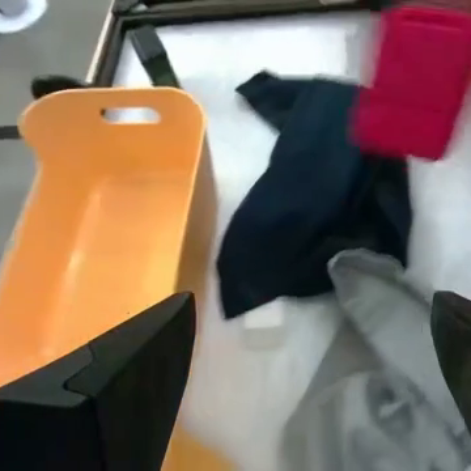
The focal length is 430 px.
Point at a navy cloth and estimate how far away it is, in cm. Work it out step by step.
Location: (323, 207)
Opposite edges: (247, 194), (411, 213)
Size in the image = sqrt((411 - 247)^2 + (213 - 194)^2) = 165 px
True size ≈ 16.9 cm
Depth = focal length * true size / size in the image = 430 * 16.9 / 165 = 44.0 cm
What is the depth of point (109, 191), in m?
0.483
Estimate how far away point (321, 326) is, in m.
0.396
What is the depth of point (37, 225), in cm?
40.6
